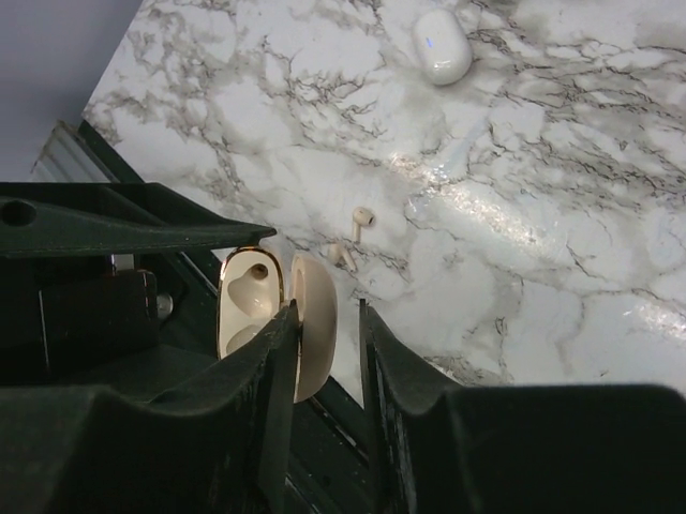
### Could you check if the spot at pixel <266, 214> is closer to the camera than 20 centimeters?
No

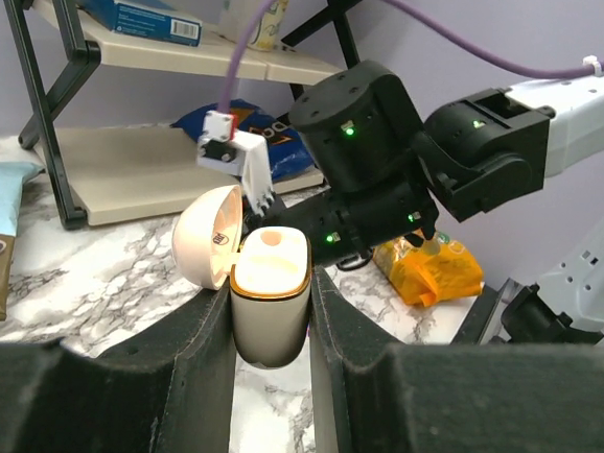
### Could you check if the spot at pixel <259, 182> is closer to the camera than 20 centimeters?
No

